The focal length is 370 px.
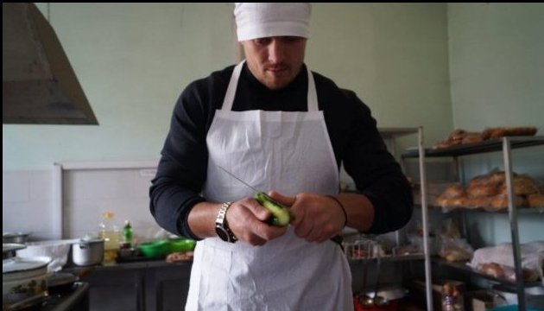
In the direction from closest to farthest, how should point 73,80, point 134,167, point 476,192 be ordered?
point 73,80 → point 476,192 → point 134,167

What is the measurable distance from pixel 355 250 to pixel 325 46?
1.58 metres

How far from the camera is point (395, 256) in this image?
2428mm

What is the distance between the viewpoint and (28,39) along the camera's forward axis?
3.73 feet

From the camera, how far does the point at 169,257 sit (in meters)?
2.20

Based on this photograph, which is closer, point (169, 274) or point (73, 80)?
point (73, 80)

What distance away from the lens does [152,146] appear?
267 centimetres

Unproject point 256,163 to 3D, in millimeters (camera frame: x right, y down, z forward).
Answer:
(-40, 21, 928)

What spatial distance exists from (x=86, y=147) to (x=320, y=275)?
2.22m

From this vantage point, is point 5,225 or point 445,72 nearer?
point 5,225

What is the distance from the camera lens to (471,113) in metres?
2.79

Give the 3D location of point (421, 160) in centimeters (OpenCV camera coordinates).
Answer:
(96, 3, 235)

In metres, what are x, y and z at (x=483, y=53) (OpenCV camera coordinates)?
(1.52, -0.73, 2.62)

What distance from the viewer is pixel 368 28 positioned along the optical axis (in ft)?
9.78

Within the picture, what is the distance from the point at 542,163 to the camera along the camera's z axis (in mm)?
2160

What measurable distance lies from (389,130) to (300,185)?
1784 mm

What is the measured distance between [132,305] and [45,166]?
1131mm

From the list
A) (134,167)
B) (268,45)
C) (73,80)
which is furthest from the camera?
(134,167)

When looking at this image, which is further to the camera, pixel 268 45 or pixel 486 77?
pixel 486 77

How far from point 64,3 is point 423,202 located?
9.39 ft

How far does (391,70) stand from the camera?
2.98 m

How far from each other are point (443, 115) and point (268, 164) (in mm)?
2545

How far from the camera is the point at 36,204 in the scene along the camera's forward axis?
2.50m
